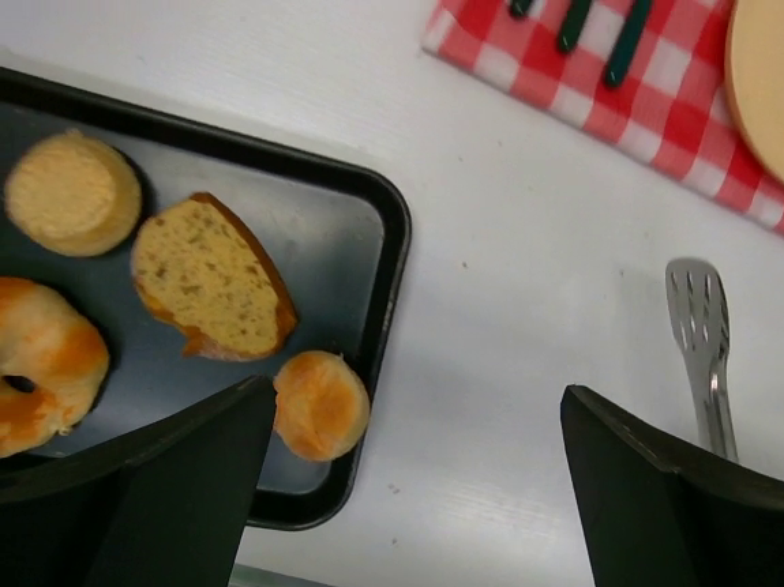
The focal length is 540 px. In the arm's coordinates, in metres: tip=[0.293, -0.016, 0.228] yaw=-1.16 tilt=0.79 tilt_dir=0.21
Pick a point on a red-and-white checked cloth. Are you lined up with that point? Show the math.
Red-and-white checked cloth: at (668, 119)
Going straight down, the gripper lands at: (366, 320)
Error right in the picture ~ 0.207 m
Error up in the picture ~ 0.140 m
Picture right, in the arm's axes = (cos(yaw), sin(yaw)) = (cos(-1.16), sin(-1.16)) = (0.399, -0.917)
Picture up, in the arm's axes = (-sin(yaw), cos(yaw)) = (0.917, 0.399)
Move = error right * picture right + error up * picture up = 0.207 * (0.399, -0.917) + 0.140 * (0.917, 0.399) = (0.211, -0.134) m
Target = tip + move = (0.293, -0.016) + (0.211, -0.134) = (0.504, -0.150) m
Length of the move = sqrt(0.211**2 + (-0.134)**2) = 0.250 m
Lined up (within 0.02 m)? 0.250 >= 0.02, so no
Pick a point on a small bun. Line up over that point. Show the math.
Small bun: at (322, 402)
Going straight down, the gripper lands at: (366, 320)
Error right in the picture ~ -0.029 m
Error up in the picture ~ -0.043 m
Picture right, in the arm's axes = (cos(yaw), sin(yaw)) = (cos(-1.16), sin(-1.16)) = (0.399, -0.917)
Picture up, in the arm's axes = (-sin(yaw), cos(yaw)) = (0.917, 0.399)
Move = error right * picture right + error up * picture up = -0.029 * (0.399, -0.917) + (-0.043) * (0.917, 0.399) = (-0.051, 0.009) m
Target = tip + move = (0.293, -0.016) + (-0.051, 0.009) = (0.242, -0.007) m
Length of the move = sqrt((-0.051)**2 + 0.009**2) = 0.052 m
Lined up to begin with (within 0.02 m)? 0.052 >= 0.02, so no
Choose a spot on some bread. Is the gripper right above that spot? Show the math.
Bread: at (74, 194)
Going straight down, the gripper lands at: (366, 320)
Error right in the picture ~ -0.160 m
Error up in the picture ~ 0.074 m
Picture right, in the arm's axes = (cos(yaw), sin(yaw)) = (cos(-1.16), sin(-1.16)) = (0.399, -0.917)
Picture up, in the arm's axes = (-sin(yaw), cos(yaw)) = (0.917, 0.399)
Move = error right * picture right + error up * picture up = -0.160 * (0.399, -0.917) + 0.074 * (0.917, 0.399) = (0.004, 0.176) m
Target = tip + move = (0.293, -0.016) + (0.004, 0.176) = (0.297, 0.160) m
Length of the move = sqrt(0.004**2 + 0.176**2) = 0.176 m
Lined up (within 0.02 m)? 0.176 >= 0.02, so no
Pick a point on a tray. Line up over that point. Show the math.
Tray: at (329, 218)
Going straight down, the gripper lands at: (366, 320)
Error right in the picture ~ -0.023 m
Error up in the picture ~ 0.067 m
Picture right, in the arm's axes = (cos(yaw), sin(yaw)) = (cos(-1.16), sin(-1.16)) = (0.399, -0.917)
Picture up, in the arm's axes = (-sin(yaw), cos(yaw)) = (0.917, 0.399)
Move = error right * picture right + error up * picture up = -0.023 * (0.399, -0.917) + 0.067 * (0.917, 0.399) = (0.052, 0.048) m
Target = tip + move = (0.293, -0.016) + (0.052, 0.048) = (0.345, 0.032) m
Length of the move = sqrt(0.052**2 + 0.048**2) = 0.071 m
Lined up to begin with (within 0.02 m)? 0.071 >= 0.02, so no
